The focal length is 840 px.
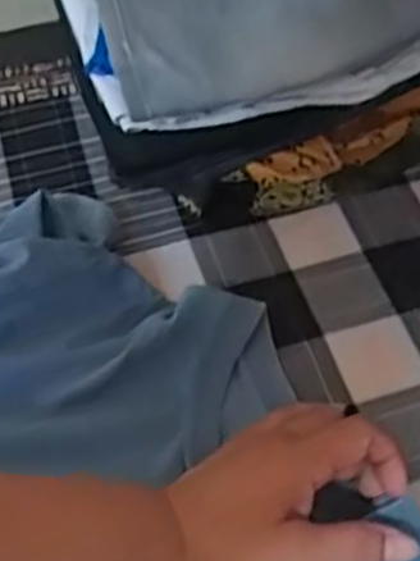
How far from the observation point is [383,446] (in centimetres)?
42.3

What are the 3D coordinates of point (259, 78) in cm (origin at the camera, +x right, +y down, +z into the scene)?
(2.9, -11.7, 48.5)

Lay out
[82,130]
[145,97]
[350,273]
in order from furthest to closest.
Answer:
1. [82,130]
2. [350,273]
3. [145,97]

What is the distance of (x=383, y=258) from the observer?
55.5 centimetres

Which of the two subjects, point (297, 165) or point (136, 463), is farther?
point (297, 165)

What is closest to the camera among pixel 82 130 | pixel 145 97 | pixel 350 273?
pixel 145 97

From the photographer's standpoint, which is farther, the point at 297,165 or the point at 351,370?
the point at 297,165

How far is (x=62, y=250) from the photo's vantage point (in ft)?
1.647

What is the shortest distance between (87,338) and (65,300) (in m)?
0.026

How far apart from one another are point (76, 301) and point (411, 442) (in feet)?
0.687

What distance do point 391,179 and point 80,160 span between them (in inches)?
8.90

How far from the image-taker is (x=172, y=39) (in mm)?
489

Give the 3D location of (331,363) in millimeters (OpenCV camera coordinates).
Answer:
(73, 49, 511)

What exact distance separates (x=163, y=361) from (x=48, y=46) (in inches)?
12.76

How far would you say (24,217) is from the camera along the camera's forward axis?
0.525 metres

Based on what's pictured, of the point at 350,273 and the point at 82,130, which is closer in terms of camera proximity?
the point at 350,273

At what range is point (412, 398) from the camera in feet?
1.621

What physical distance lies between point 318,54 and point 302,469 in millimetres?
239

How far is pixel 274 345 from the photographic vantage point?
1.680 ft

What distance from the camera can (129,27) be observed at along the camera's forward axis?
49.1cm

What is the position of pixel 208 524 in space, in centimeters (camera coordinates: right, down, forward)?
(-0.1, 11.2, 39.6)

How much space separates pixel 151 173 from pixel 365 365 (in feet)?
0.604

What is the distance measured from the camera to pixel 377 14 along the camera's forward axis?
0.488m
